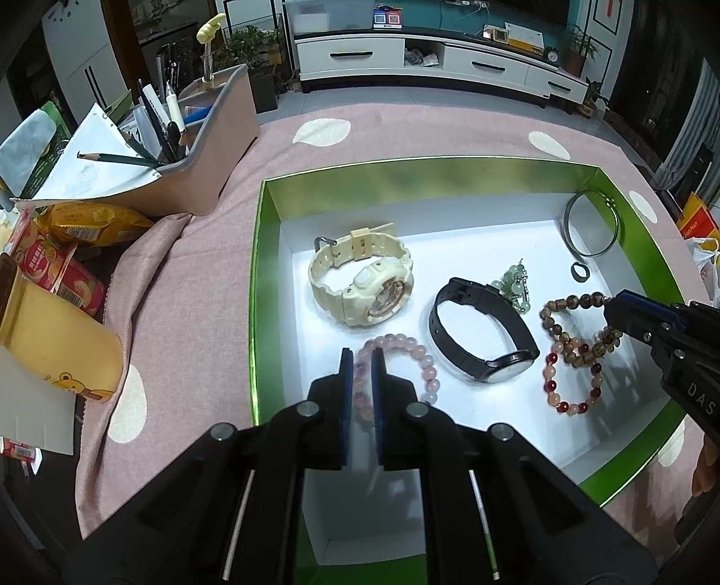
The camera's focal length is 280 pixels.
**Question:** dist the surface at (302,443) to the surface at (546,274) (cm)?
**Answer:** approximately 21 cm

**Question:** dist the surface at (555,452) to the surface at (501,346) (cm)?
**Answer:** approximately 9 cm

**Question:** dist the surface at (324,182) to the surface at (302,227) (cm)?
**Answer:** approximately 4 cm

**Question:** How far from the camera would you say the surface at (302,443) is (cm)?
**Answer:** approximately 7 cm

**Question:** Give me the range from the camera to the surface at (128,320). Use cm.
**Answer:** approximately 17 cm

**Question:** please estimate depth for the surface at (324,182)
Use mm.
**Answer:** approximately 152 mm

